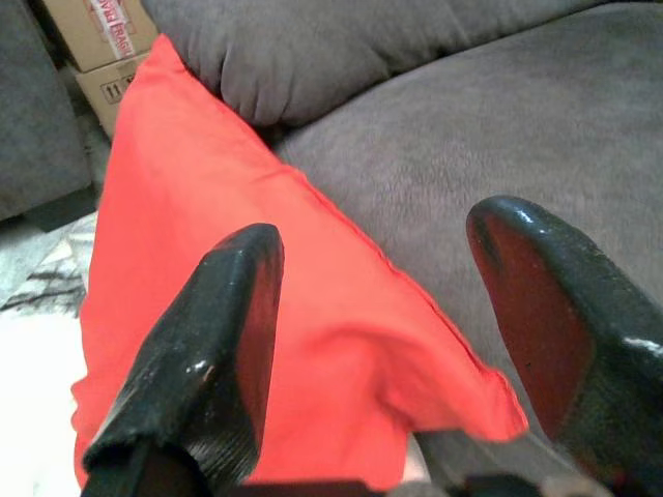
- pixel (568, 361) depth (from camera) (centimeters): 6.6
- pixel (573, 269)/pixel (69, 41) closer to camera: pixel (573, 269)
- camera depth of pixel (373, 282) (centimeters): 22.6
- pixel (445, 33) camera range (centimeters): 40.7
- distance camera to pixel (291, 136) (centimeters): 38.3
